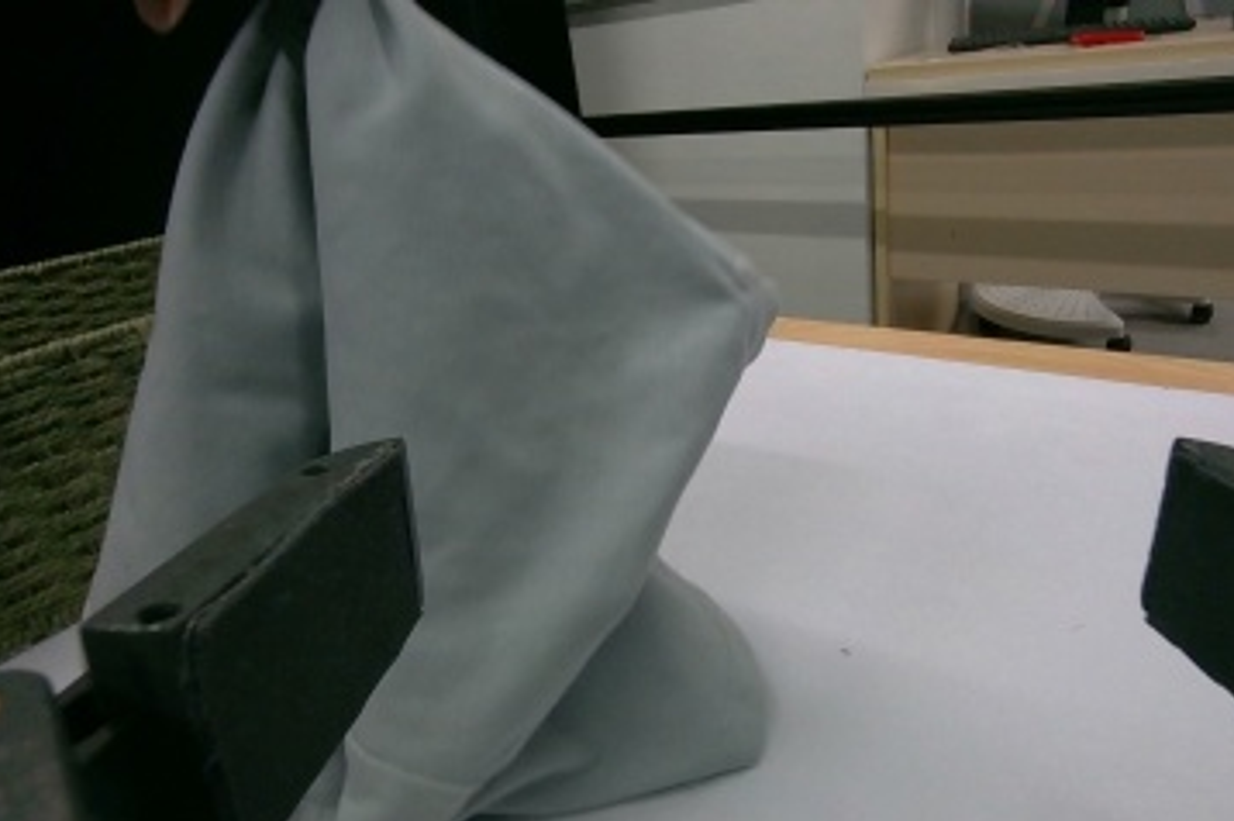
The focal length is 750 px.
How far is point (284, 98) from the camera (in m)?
0.179
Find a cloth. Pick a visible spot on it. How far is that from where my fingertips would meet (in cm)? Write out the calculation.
Where the fingertips would meet: pixel (771, 457), depth ≈ 11.2 cm
Cloth: pixel (442, 288), depth ≈ 18.4 cm
Ahead = object depth - fingertip depth = 18.4 - 11.2 = 7.2 cm
Right of the fingertips ≈ -7.5 cm
Down from the fingertips ≈ -3.7 cm
Distance = √(ahead² + right² + down²) = √(7.2² + (-7.5)² + (-3.7)²) = 11.0 cm
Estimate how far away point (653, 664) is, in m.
0.229
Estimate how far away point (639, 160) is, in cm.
179.3
